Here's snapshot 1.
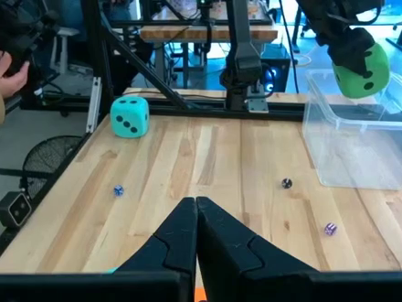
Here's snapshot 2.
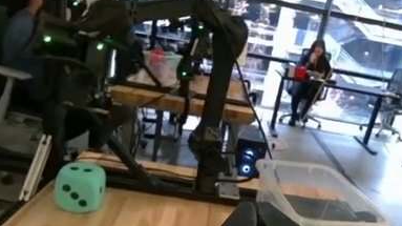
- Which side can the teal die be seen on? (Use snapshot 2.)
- left
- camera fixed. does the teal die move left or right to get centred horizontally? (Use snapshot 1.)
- right
